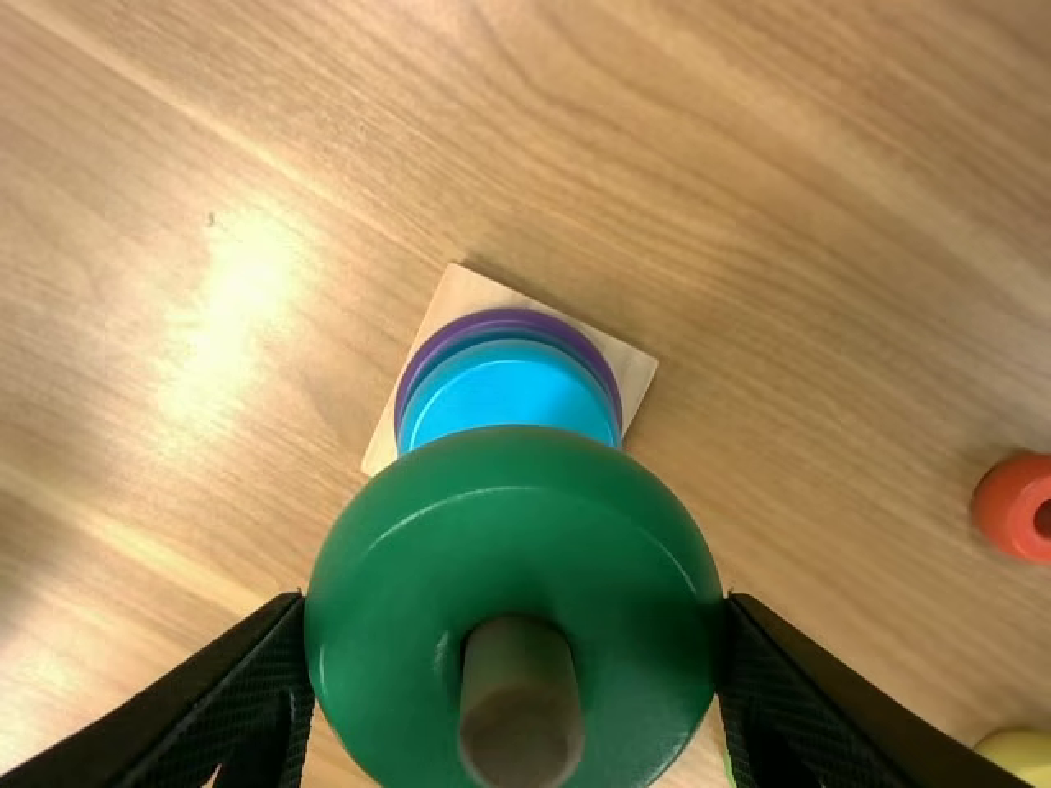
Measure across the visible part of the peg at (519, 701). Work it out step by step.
Physical span ≈ 1.3 cm
Edges: (460, 701), (580, 701)
Span in the image = 580 - 460 = 120 px
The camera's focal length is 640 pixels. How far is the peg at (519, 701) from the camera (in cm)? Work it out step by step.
Distance = focal length * physical span / span in the image = 640 * 1.3 / 120 = 6.9 cm
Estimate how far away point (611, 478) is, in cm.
8.2
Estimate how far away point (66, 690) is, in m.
0.273
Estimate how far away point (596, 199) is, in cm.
23.5
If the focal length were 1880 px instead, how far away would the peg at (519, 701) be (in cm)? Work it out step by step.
Distance = focal length * physical span / span in the image = 1880 * 1.3 / 120 = 20.4 cm
